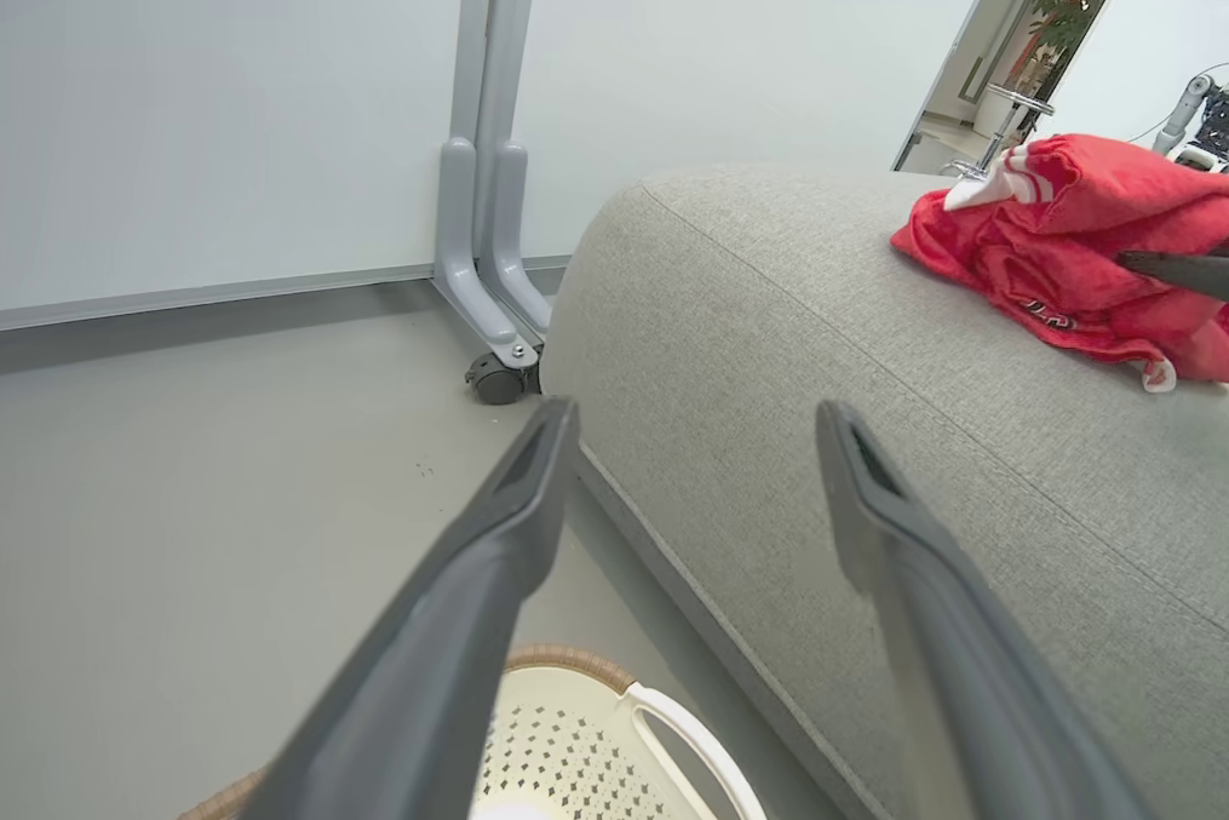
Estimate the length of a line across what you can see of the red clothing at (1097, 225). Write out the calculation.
Physical size ≈ 12.0 cm
Edge pixels: (1058, 348), (1124, 142)
Size in the image = √((1124 − 1058)² + (348 − 142)²) = 216 px
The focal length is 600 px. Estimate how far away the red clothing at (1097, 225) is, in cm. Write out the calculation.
Distance = focal length × physical size ÷ size in the image = 600 × 12.0 ÷ 216 = 33.3 cm
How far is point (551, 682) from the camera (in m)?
0.334
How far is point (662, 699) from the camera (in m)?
0.318
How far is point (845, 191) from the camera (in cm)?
49.4
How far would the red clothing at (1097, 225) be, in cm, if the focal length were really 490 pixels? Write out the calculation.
Distance = focal length × physical size ÷ size in the image = 490 × 12.0 ÷ 216 = 27.2 cm
